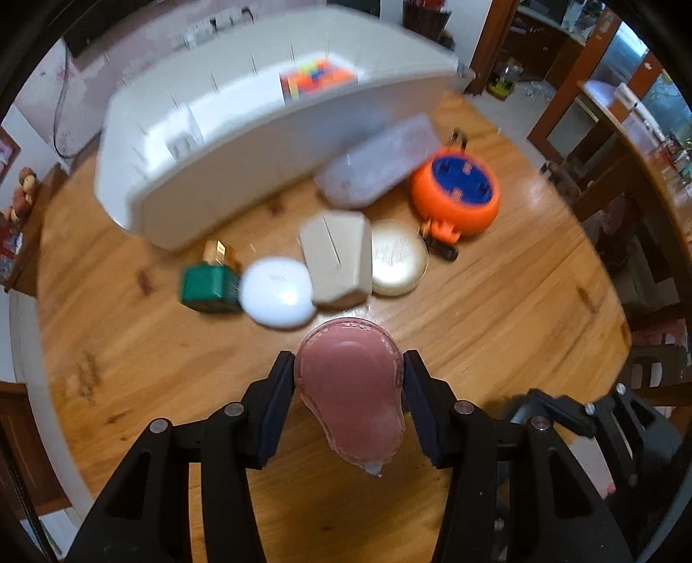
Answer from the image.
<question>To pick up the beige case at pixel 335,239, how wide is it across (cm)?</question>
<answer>Approximately 4.2 cm.</answer>
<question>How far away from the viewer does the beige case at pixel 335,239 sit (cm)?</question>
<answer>15.9 cm from the camera.</answer>
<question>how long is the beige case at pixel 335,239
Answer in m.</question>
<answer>My estimate is 0.061 m.</answer>
